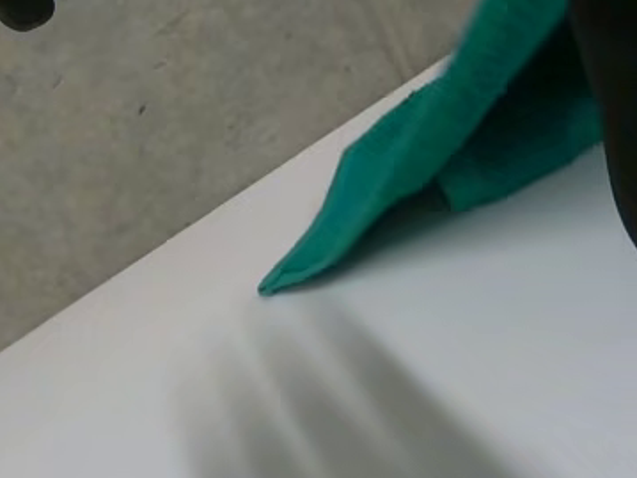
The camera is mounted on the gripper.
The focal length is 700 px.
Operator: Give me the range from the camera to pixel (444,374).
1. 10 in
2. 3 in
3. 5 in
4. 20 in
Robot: 1
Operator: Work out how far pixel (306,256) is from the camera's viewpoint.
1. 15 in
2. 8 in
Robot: 1
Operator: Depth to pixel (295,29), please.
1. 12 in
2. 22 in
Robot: 2
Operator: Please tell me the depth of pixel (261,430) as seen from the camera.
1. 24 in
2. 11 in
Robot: 2
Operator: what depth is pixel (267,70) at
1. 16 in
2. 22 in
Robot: 2
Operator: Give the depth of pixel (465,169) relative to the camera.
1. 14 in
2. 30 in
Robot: 1
